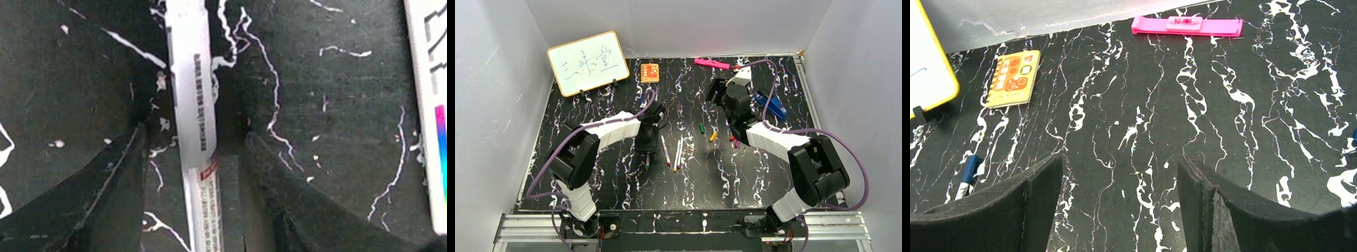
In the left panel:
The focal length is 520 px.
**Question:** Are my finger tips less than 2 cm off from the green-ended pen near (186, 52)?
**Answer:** Nope

